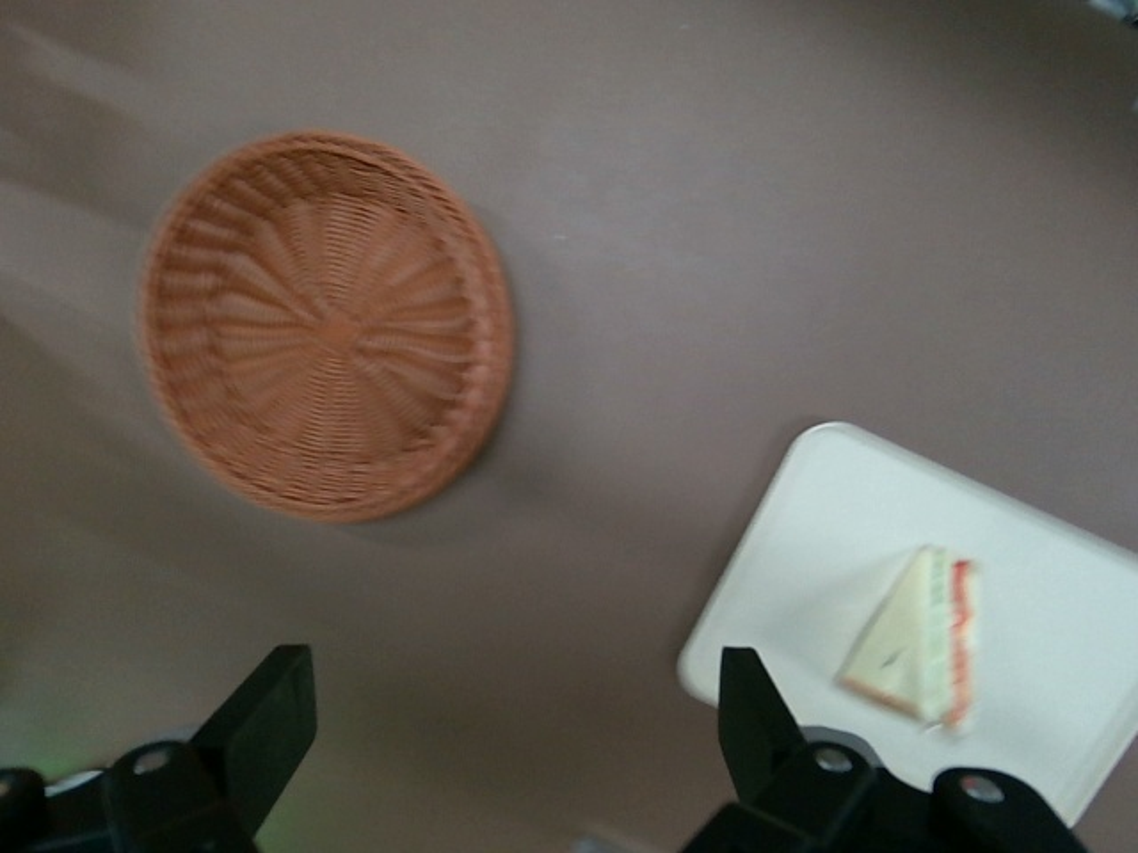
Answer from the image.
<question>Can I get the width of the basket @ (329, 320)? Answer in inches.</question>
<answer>11 inches</answer>
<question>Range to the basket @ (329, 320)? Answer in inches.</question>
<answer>22 inches</answer>
